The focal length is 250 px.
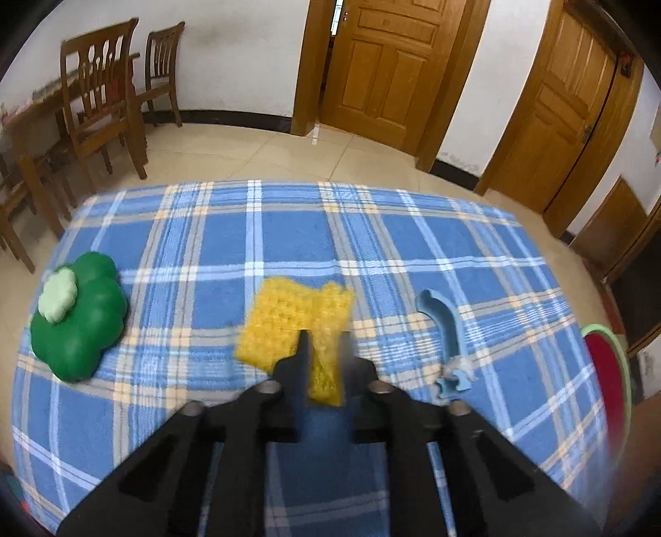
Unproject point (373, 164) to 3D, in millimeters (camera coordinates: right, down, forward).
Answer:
(285, -676, 1459)

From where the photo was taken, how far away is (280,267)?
6.81 inches

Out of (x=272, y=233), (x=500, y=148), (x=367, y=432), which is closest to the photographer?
(x=367, y=432)

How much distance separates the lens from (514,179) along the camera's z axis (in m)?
1.52

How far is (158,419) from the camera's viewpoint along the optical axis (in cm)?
9.8

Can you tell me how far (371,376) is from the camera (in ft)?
0.29

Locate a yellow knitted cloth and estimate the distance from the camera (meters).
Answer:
(288, 318), 0.137 meters

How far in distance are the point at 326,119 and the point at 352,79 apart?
1.290ft

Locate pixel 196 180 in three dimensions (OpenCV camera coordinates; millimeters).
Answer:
(-684, -484, 1136)

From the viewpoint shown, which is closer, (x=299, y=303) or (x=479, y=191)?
(x=299, y=303)

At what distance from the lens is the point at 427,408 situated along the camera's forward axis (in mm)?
70

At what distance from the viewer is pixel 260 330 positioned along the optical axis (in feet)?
0.44

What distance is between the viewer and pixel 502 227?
0.26m

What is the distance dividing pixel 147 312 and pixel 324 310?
4.57 inches

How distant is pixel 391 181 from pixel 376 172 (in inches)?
4.25

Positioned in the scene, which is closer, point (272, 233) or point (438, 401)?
point (438, 401)

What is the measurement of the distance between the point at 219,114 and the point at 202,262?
6.409 ft

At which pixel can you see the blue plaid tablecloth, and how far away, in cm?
(206, 247), 17.4 cm

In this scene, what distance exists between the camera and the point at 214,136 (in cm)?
146.2
